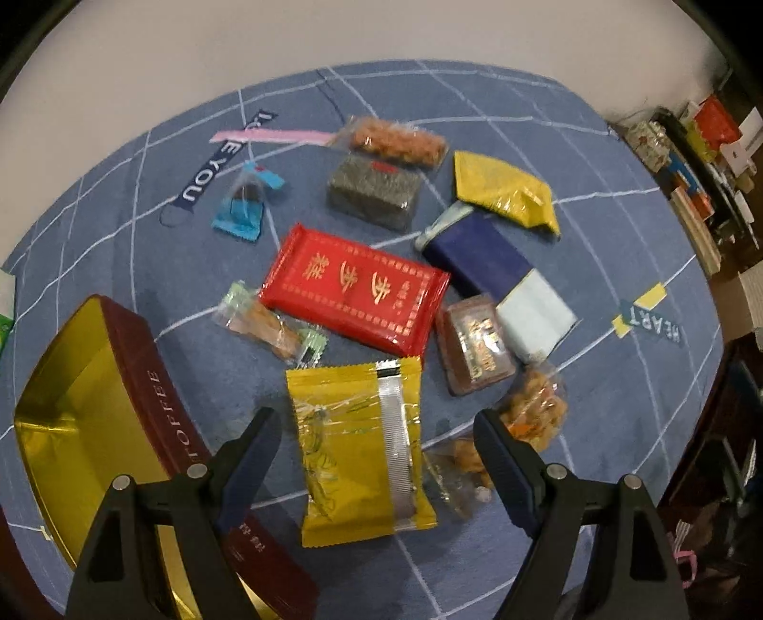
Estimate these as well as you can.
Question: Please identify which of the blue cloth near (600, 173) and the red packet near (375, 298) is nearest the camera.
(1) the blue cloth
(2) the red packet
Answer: 2

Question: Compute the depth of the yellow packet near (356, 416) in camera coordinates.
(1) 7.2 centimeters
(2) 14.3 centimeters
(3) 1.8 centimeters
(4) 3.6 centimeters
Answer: 2

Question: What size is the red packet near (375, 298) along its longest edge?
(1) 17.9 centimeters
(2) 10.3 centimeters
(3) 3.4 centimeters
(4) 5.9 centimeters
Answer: 2

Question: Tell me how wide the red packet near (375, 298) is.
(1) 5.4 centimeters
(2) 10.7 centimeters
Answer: 1

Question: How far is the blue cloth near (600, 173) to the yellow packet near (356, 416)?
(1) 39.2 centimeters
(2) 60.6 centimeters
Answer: 1

